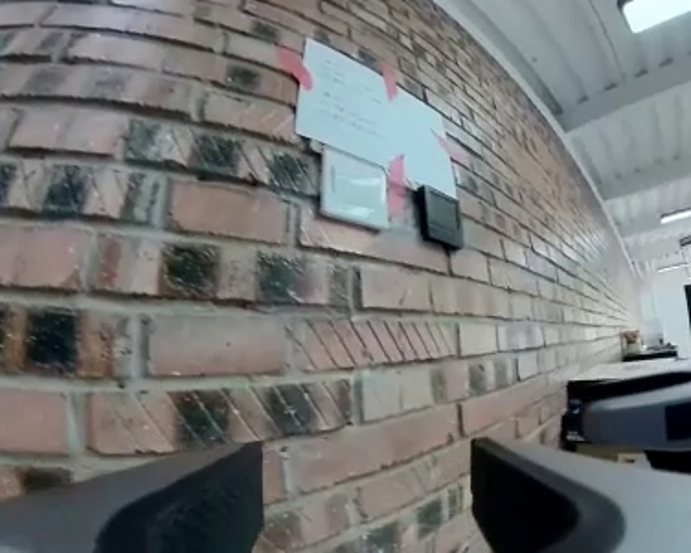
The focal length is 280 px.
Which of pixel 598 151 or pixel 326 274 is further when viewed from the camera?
pixel 598 151

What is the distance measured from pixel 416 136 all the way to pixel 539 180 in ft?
2.150

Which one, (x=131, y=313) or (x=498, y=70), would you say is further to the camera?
(x=498, y=70)

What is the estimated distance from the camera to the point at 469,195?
0.490 metres

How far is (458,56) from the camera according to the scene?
70.3 centimetres

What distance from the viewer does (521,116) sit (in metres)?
0.908

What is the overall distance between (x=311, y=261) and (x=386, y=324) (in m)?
0.112

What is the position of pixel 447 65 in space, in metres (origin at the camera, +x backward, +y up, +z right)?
(-0.623, 0.568, 0.258)

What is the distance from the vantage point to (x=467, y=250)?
43.9cm

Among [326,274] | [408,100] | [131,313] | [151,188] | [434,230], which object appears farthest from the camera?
[408,100]

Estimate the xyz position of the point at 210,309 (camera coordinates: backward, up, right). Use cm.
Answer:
(-21.8, -2.6, -11.2)

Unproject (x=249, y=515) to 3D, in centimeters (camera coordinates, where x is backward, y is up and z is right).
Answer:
(-6.5, -7.2, -3.1)

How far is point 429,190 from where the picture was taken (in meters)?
0.397

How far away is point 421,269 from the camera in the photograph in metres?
0.366

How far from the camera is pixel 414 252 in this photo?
365 mm

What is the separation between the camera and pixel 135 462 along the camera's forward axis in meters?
0.155

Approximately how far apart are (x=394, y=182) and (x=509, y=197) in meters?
0.405

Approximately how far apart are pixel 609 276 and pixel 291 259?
2145 mm

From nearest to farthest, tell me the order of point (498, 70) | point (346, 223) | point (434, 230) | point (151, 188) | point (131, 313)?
1. point (131, 313)
2. point (151, 188)
3. point (346, 223)
4. point (434, 230)
5. point (498, 70)

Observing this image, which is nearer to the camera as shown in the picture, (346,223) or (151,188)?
(151,188)

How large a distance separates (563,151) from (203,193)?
1871 millimetres

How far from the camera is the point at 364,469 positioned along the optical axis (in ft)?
0.821

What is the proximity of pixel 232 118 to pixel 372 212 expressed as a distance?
187 mm
